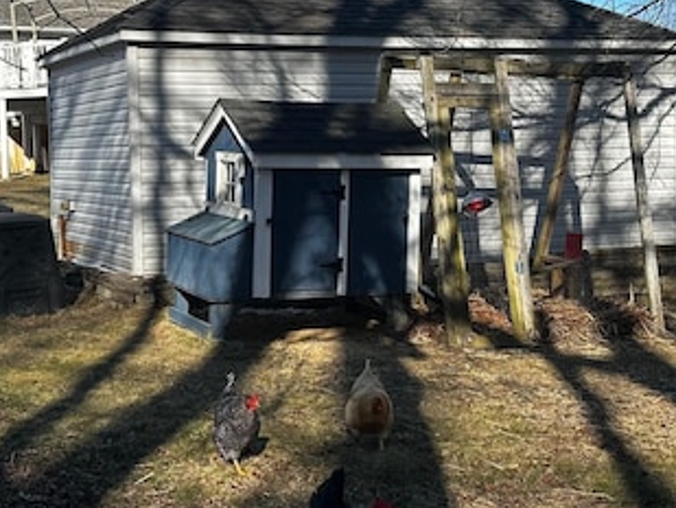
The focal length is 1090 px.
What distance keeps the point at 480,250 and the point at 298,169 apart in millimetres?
3775

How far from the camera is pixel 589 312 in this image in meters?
11.9

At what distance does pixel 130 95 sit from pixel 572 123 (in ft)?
16.3

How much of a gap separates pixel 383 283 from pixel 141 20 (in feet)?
13.2

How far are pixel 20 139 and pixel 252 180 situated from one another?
22963mm

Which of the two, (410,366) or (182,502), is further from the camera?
(410,366)

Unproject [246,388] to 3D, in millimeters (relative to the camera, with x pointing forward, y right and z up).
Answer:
(9188, -778, -1134)

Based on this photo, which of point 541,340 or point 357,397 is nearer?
point 357,397

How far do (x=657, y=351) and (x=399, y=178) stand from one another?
304 centimetres

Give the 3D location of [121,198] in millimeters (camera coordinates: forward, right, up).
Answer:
(12616, -2534, 653)

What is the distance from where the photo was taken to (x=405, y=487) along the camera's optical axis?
22.3 ft

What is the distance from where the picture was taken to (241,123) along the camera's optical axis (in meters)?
11.1

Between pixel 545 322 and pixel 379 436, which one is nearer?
pixel 379 436

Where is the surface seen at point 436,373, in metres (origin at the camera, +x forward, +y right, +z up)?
(9.72, 0.86, -1.05)

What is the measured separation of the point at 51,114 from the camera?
627 inches

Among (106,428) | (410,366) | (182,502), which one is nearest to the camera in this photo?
(182,502)

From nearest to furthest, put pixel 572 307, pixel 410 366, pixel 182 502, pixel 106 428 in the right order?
pixel 182 502
pixel 106 428
pixel 410 366
pixel 572 307

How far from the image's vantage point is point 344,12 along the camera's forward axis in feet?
43.5

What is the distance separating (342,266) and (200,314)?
1630 mm

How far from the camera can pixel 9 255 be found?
1191 centimetres

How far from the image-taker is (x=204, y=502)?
253 inches

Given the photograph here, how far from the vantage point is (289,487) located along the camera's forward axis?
6732 mm

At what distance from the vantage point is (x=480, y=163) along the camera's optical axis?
1352 cm
